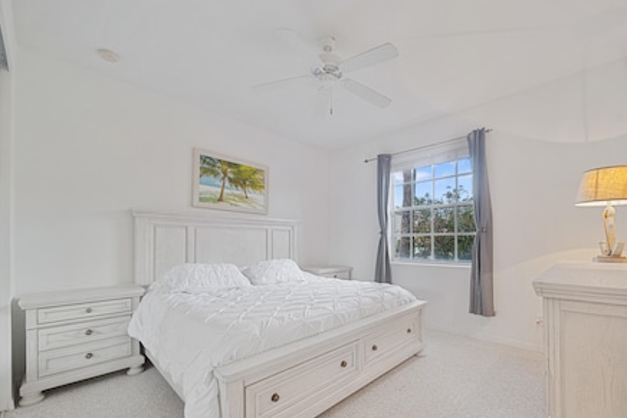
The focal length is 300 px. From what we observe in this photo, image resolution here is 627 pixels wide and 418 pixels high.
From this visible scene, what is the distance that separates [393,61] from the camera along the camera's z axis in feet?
8.83

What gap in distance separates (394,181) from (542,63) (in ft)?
6.86

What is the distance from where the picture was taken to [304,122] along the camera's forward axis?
4070 millimetres

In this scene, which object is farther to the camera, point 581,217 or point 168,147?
point 168,147

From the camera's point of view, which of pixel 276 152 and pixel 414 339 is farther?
pixel 276 152

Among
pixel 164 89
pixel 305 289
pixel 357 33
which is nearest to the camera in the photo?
pixel 357 33

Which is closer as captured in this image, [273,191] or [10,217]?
[10,217]

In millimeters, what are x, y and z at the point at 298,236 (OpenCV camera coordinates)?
(-177, 450, 4579)

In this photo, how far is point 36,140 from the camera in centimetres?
287

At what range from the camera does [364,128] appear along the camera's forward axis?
4.17 meters

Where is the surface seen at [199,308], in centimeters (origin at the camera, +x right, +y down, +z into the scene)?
(-78, 72, 218)

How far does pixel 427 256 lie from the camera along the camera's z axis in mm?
3814

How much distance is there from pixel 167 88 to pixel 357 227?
283 centimetres

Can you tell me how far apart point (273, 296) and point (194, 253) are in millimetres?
1320

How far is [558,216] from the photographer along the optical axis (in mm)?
2649

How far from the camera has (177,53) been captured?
2.82 meters

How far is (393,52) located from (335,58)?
57 centimetres

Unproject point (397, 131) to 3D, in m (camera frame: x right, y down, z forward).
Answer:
(1.21, -1.04, 4.19)

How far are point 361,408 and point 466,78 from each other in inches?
117

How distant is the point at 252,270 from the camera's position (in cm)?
351

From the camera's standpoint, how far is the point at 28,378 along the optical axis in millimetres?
2241

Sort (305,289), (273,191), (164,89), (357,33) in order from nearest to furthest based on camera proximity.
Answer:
(357,33) < (305,289) < (164,89) < (273,191)

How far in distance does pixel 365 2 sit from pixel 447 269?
283 cm
